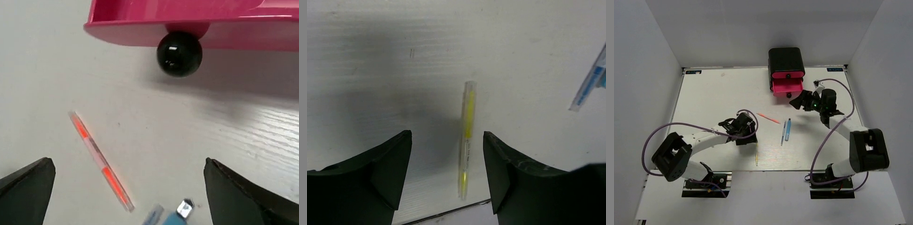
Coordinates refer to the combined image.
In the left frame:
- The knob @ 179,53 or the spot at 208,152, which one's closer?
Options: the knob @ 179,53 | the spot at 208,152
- the knob @ 179,53
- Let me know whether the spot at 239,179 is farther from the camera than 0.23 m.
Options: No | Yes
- No
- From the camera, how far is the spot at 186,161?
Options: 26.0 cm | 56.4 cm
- 26.0 cm
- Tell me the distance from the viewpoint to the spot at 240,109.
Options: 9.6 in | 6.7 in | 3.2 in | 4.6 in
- 9.6 in
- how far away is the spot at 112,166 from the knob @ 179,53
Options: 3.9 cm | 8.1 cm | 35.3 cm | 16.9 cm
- 16.9 cm
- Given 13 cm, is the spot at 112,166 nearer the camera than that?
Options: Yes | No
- No
